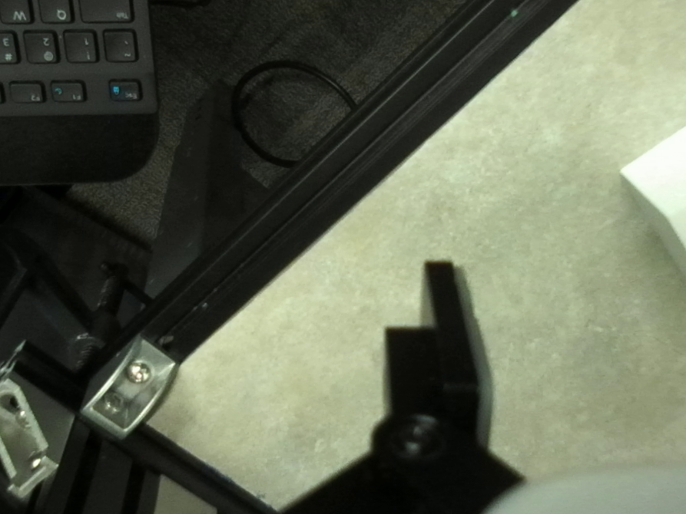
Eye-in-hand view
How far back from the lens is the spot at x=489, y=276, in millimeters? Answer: 302 millimeters.
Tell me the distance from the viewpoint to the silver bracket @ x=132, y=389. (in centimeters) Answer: 31.0 centimeters.
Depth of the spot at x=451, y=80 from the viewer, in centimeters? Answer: 27.1 centimeters.
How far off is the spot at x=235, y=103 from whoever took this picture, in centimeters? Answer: 125.3 centimeters.
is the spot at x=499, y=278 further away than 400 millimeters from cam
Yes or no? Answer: No.
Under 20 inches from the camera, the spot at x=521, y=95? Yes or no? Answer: Yes.
